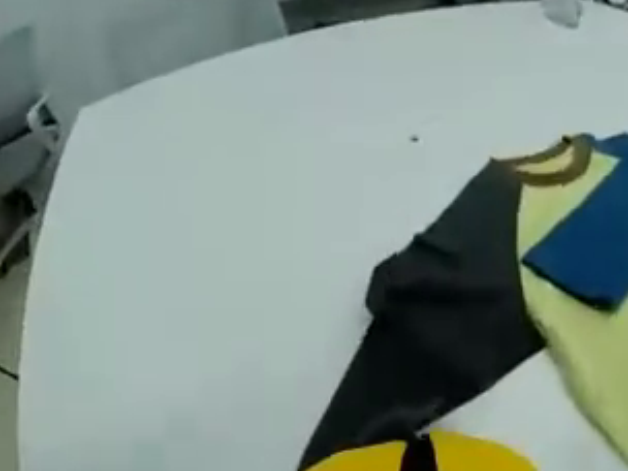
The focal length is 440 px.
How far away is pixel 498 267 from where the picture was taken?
1.058 ft

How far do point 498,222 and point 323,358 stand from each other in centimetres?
19.7

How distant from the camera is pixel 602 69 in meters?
0.63

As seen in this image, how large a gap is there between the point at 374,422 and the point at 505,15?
1.06 metres

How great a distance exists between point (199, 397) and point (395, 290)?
0.16 meters

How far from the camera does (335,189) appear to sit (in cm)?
45.2

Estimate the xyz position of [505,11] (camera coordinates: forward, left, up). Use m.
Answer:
(0.987, -0.484, 0.612)

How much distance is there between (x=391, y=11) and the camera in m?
2.56

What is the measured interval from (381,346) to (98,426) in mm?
227

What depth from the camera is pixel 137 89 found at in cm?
86.4

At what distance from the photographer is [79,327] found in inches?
14.48

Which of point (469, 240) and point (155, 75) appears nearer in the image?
point (469, 240)

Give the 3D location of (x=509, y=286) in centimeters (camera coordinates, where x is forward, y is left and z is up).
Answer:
(30.7, -14.6, -3.9)

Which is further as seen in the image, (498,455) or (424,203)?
(424,203)

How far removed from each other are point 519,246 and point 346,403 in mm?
197

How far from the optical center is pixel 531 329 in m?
0.28

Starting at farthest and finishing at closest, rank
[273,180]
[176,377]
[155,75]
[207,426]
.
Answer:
[155,75]
[273,180]
[176,377]
[207,426]

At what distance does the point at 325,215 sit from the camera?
0.42 metres

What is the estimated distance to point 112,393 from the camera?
0.31 meters

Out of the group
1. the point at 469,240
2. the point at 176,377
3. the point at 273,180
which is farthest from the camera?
the point at 273,180

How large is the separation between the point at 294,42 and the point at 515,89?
0.52m

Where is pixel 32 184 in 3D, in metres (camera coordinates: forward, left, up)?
(1.585, 1.222, 0.211)

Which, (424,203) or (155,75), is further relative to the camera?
(155,75)
